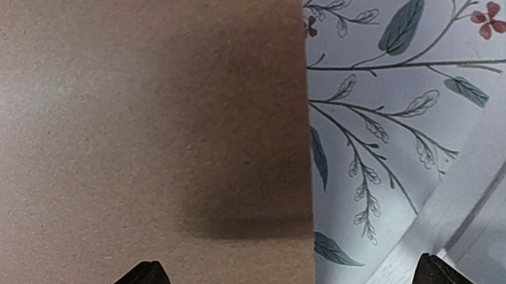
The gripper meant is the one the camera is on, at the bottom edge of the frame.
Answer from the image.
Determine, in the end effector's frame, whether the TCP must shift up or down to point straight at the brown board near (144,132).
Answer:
Up.
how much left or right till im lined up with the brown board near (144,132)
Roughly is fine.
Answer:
4 centimetres to the left.
